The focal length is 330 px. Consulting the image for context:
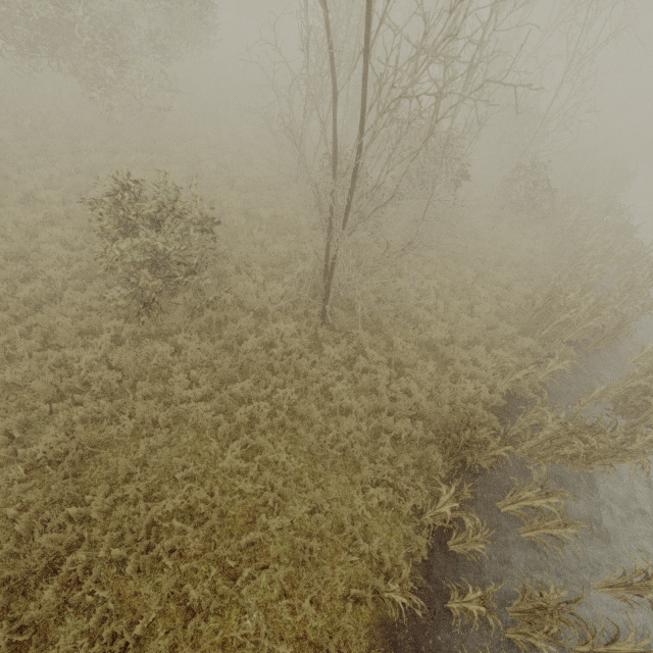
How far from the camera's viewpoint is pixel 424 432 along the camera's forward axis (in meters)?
7.47

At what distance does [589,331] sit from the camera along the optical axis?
1040 cm

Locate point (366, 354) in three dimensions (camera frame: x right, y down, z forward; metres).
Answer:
(1.06, 0.74, 8.59)

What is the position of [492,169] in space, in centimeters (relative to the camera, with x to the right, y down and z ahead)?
(1015, -959, 1998)

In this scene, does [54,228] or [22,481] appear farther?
[54,228]

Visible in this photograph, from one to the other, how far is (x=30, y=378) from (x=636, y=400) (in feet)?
46.1

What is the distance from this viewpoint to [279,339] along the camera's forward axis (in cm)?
821

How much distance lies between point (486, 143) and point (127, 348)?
89.4 ft

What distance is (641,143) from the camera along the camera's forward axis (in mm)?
33594

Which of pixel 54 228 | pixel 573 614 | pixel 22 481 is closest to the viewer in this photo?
pixel 573 614

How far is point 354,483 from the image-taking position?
652 cm

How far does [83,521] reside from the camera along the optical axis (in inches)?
210

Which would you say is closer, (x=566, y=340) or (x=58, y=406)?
(x=58, y=406)

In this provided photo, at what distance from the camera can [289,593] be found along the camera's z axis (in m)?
5.20

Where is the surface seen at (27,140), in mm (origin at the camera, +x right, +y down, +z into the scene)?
(-11465, -7129, 12500)

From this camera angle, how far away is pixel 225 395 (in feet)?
23.3

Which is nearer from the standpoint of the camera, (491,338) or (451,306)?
(491,338)

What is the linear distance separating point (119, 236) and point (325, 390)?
5.66 meters

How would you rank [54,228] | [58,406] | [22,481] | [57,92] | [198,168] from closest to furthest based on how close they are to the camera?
1. [22,481]
2. [58,406]
3. [54,228]
4. [198,168]
5. [57,92]

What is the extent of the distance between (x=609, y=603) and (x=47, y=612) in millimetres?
9206

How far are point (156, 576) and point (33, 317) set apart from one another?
6.29 meters

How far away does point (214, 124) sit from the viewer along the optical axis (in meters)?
16.9

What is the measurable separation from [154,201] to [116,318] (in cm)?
304
